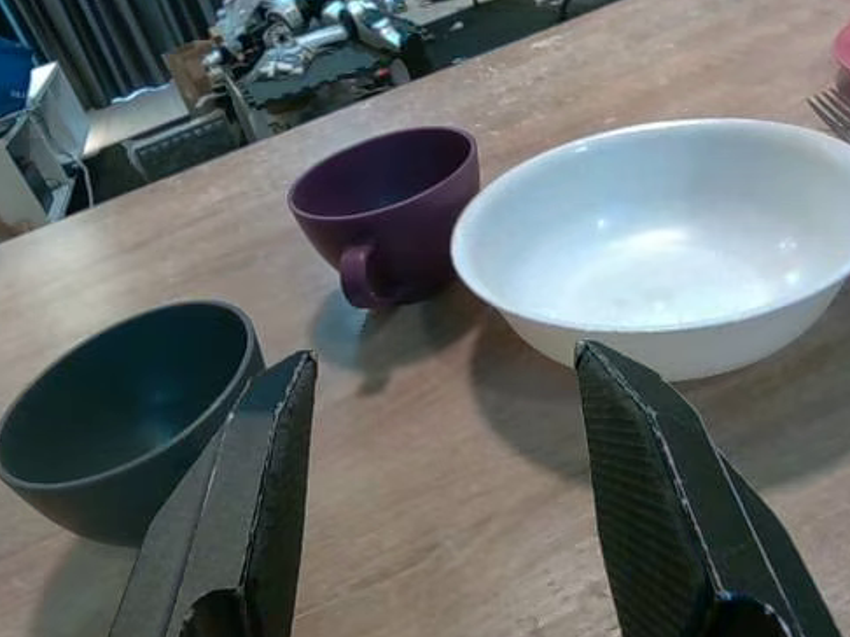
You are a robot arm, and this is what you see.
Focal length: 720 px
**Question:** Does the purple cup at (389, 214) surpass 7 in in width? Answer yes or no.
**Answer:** No.

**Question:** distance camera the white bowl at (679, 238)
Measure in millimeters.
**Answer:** Somewhere near 319 mm.

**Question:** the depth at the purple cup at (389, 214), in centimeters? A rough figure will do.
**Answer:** Its depth is about 31 cm.

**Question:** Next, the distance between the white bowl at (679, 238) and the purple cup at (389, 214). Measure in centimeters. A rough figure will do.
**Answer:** About 13 cm, straight-line.

